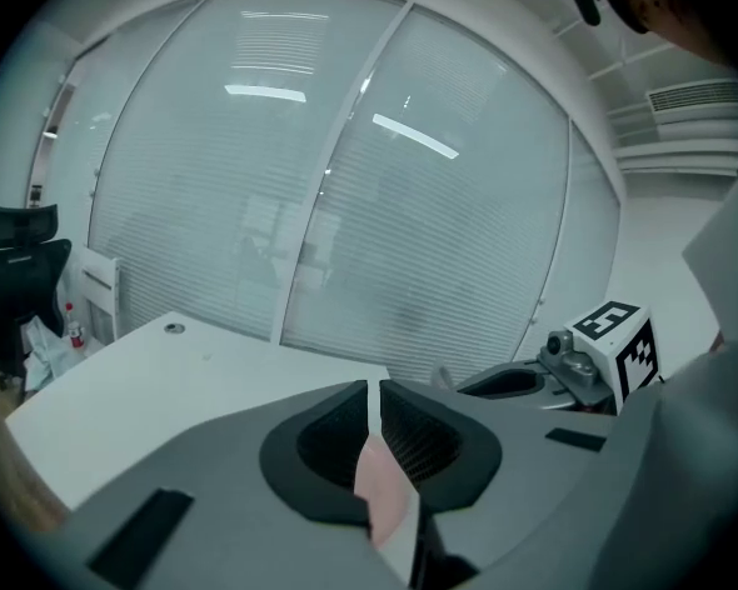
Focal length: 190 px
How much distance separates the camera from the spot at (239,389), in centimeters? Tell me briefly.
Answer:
Depth: 35.8 centimetres.
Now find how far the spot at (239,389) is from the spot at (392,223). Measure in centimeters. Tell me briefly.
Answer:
roughly 60.9 centimetres
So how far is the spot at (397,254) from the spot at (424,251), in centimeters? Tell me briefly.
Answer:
About 9.6 centimetres apart.
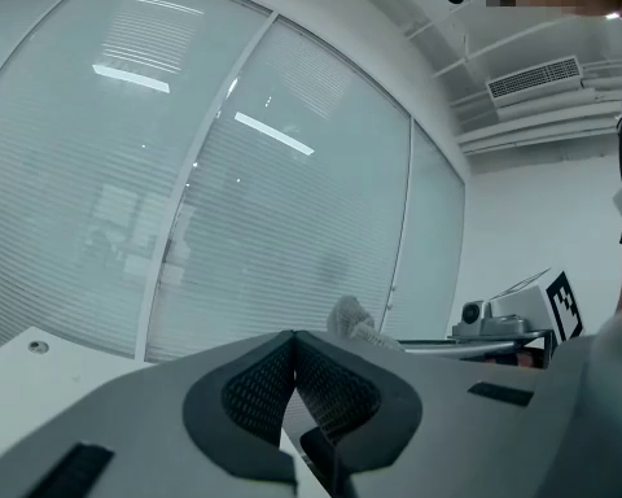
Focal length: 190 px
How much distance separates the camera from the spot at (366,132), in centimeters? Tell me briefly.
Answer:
Depth: 91.4 centimetres.
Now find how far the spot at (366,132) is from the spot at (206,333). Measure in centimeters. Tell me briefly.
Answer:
roughly 115.3 centimetres
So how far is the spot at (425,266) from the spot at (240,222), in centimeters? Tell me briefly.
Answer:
About 124.0 centimetres apart.
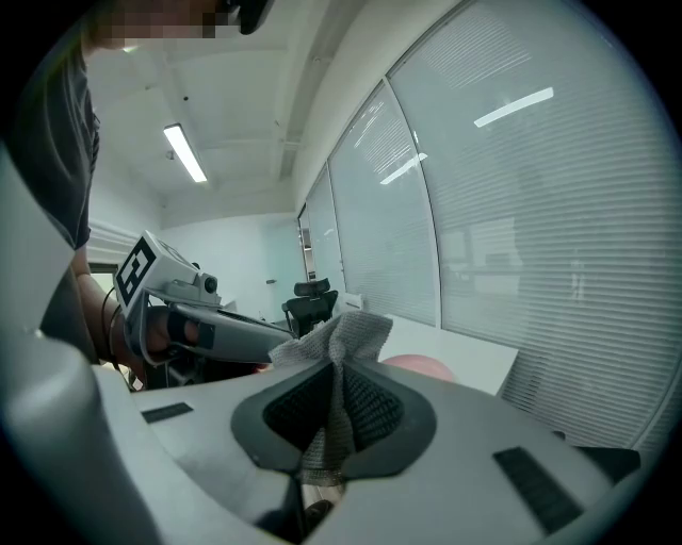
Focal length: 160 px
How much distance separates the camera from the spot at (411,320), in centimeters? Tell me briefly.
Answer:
Depth: 90.4 centimetres.
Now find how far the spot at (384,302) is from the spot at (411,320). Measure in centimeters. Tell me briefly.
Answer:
roughly 29.3 centimetres
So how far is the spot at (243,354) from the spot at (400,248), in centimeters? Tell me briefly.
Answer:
About 97.0 centimetres apart.
